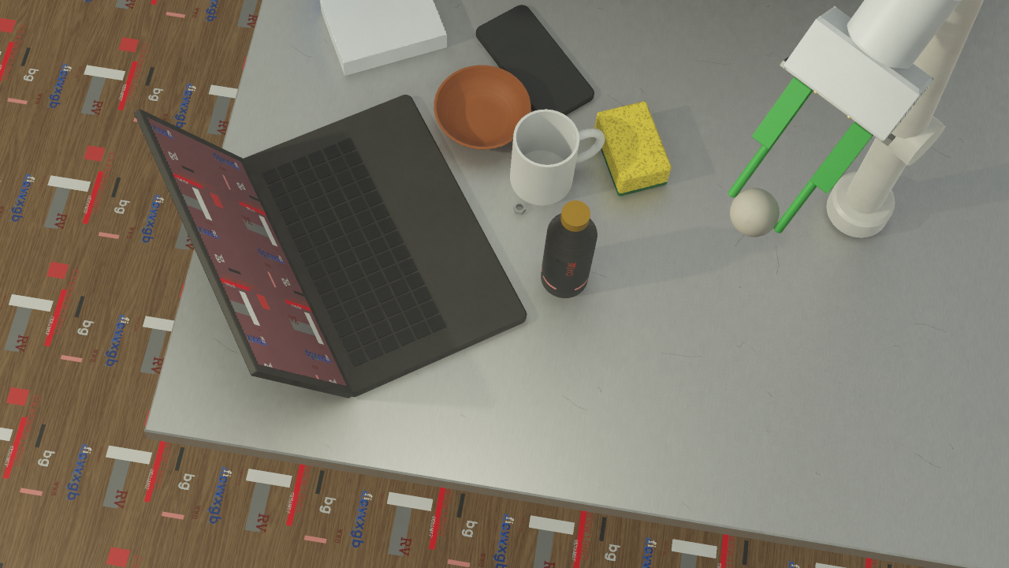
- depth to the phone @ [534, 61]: 1.75 m.
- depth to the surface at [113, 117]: 2.47 m.
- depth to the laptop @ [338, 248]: 1.63 m.
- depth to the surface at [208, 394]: 1.57 m.
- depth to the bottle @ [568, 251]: 1.53 m.
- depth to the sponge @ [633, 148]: 1.67 m.
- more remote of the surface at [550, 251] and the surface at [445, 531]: The surface at [445, 531].
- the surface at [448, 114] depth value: 1.71 m.
